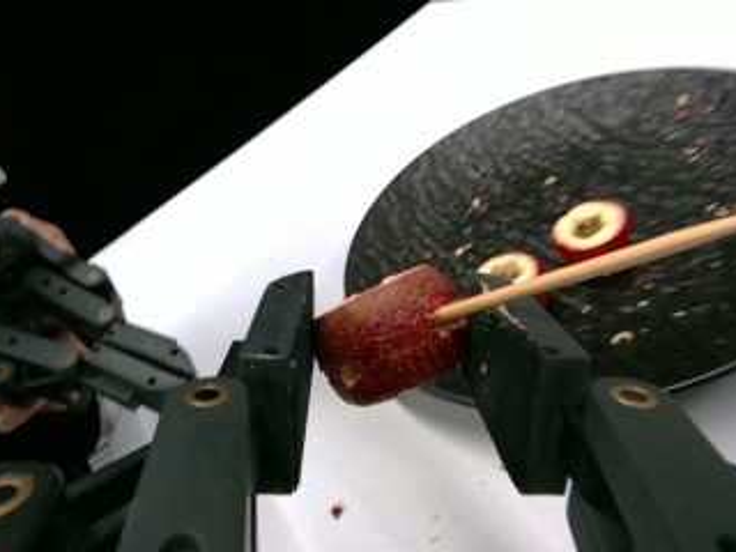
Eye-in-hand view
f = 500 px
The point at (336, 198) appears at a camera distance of 14.8 inches.
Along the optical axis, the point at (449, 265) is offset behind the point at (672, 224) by 1.8 inches.
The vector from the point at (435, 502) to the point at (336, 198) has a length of 9.7 inches.
